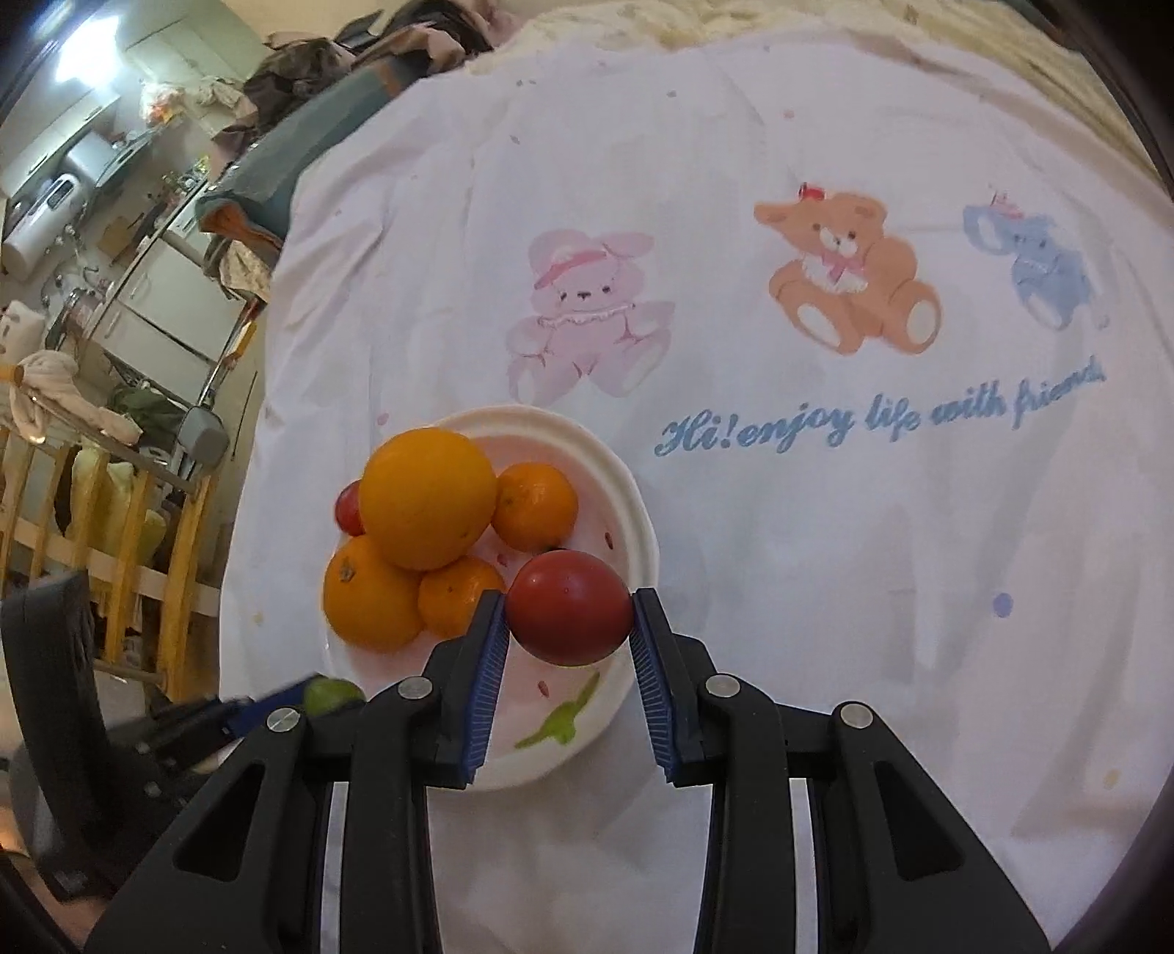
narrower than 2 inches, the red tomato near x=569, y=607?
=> Yes
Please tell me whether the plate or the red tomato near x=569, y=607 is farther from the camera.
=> The plate
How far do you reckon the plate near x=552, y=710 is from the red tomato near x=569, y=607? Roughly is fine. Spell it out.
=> Four inches
